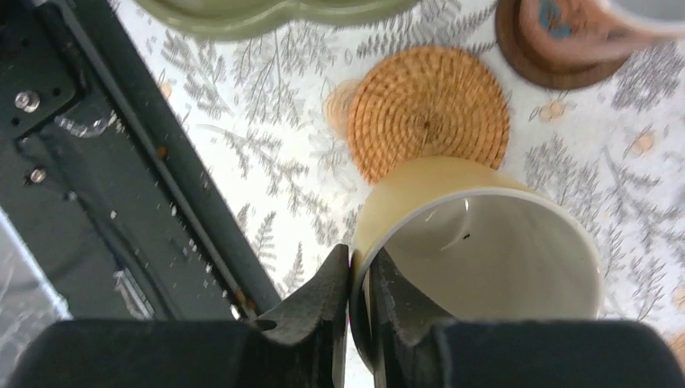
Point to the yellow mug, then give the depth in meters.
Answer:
[481, 255], 0.185 meters

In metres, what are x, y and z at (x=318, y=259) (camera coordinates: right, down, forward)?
(-0.017, 0.048, 0.282)

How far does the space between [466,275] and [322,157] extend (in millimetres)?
134

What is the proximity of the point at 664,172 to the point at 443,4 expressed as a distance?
183 mm

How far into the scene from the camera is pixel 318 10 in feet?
0.837

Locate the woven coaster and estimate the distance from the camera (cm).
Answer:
[426,110], 25.9 cm

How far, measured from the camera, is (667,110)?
240 mm

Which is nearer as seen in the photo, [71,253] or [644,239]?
[644,239]

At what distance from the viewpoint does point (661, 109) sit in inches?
9.46

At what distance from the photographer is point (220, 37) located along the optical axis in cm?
27.2

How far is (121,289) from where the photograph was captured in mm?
302

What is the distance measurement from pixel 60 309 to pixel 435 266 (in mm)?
295

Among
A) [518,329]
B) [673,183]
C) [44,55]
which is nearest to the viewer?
[518,329]

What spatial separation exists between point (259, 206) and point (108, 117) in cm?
13.0

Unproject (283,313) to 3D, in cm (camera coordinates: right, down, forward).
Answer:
(-1.2, 2.5, 8.2)

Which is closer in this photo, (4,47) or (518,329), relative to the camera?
(518,329)

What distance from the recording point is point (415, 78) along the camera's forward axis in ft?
0.845

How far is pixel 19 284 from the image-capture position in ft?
1.028

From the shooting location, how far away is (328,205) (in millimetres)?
277
